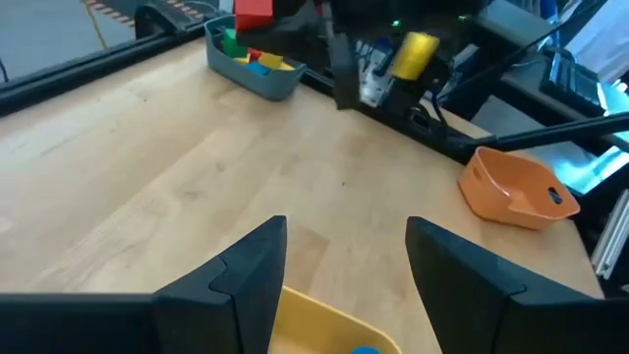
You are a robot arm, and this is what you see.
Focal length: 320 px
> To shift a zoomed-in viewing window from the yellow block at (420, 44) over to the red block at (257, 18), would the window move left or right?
Left
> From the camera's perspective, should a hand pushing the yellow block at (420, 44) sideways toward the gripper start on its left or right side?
Right
